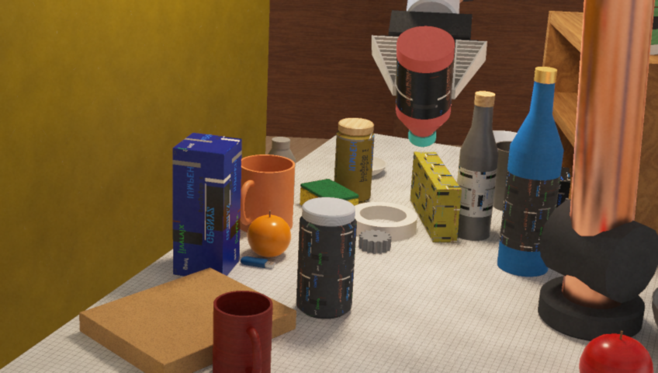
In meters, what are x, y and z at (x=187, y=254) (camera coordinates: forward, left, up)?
(1.439, 0.198, -0.095)

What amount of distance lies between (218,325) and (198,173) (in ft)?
0.961

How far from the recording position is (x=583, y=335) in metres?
1.323

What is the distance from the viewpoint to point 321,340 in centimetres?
129.4

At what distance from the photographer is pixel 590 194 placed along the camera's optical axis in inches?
50.72

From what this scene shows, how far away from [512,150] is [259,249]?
15.44 inches

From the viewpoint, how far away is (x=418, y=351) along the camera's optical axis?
1279 millimetres

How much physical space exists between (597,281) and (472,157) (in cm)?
34.9

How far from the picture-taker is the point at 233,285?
1.369 m

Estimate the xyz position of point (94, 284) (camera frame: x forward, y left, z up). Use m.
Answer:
(1.705, 0.389, -0.161)

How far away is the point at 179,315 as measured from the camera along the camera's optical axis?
4.207 feet

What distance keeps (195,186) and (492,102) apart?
0.479 m

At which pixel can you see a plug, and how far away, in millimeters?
(257, 262), 1489 millimeters

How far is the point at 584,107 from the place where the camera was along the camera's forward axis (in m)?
1.260

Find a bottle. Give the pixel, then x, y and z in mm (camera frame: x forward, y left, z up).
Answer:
(531, 183), at (1458, -286, 5)

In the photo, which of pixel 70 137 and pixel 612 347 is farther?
pixel 70 137

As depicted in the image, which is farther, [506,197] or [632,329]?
[506,197]

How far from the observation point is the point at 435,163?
169.9 centimetres

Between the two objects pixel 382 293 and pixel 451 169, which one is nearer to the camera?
pixel 382 293
